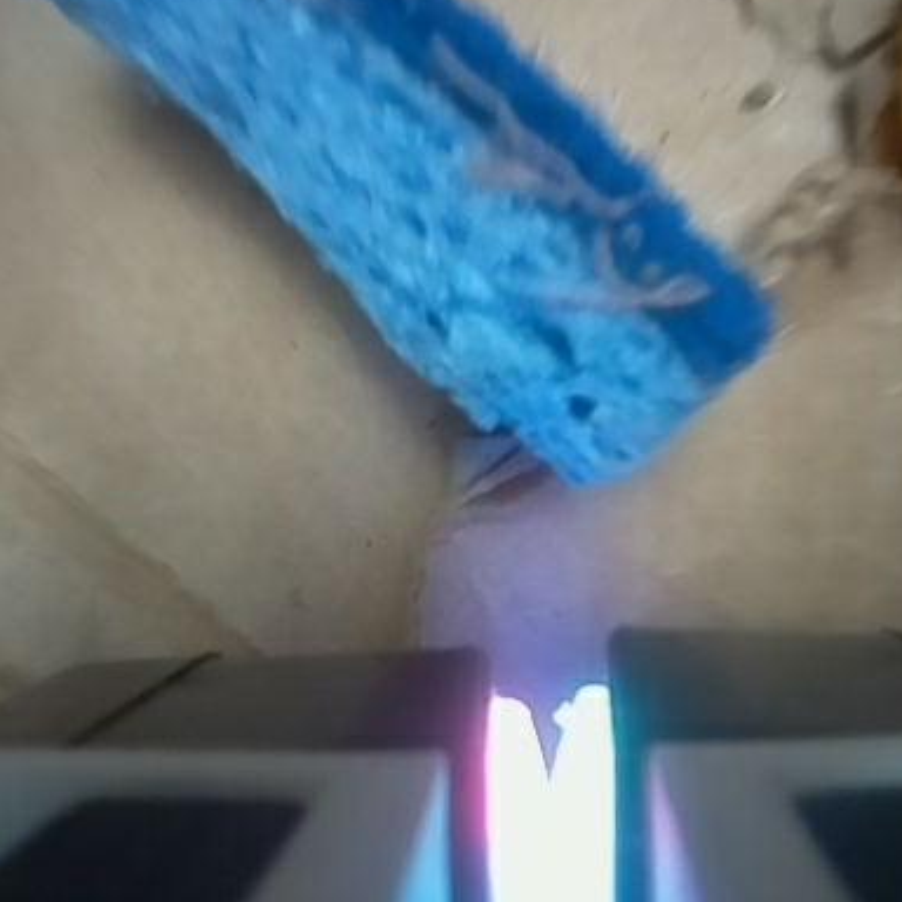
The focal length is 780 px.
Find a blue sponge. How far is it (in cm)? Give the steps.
Pixel: (522, 261)
Edge pixels: (285, 215), (482, 17)
Span in pixels = √((482 - 285)² + (215 - 17)²) = 279 px
Real span ≈ 2.0 cm
Distance from the camera = focal length · real span / span in pixels = 780 · 2.0 / 279 = 5.6 cm
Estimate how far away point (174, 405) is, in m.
0.079
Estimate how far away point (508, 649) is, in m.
0.080
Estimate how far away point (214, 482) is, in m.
0.079
